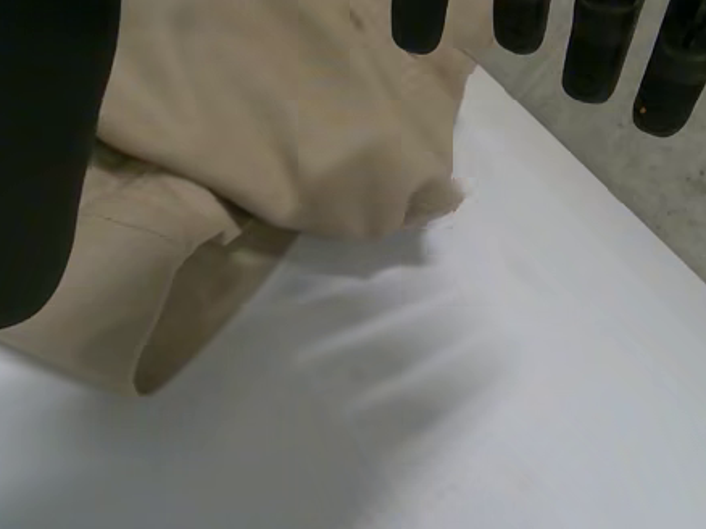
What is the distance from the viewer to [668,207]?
63.3 centimetres

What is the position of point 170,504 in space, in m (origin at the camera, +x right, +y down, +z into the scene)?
(-0.073, 0.096, 0.257)

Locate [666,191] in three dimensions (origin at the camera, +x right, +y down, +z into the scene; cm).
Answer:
(32.2, -7.6, 63.2)

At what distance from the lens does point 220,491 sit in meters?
0.27

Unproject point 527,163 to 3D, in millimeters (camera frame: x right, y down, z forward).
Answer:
(161, -92, 575)

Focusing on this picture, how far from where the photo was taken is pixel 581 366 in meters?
0.41

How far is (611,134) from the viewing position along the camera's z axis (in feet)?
2.15

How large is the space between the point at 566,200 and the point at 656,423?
22.3cm

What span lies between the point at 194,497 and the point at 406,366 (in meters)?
0.13

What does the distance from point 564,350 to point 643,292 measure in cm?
15.3

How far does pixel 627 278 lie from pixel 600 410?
0.17m

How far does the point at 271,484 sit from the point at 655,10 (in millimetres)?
586

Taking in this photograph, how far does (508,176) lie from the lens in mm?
531

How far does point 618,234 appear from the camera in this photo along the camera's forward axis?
22.66 inches

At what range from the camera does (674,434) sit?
40.9 cm

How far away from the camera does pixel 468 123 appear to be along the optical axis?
22.47 inches

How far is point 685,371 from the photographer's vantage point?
468 mm

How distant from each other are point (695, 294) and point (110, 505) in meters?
0.54
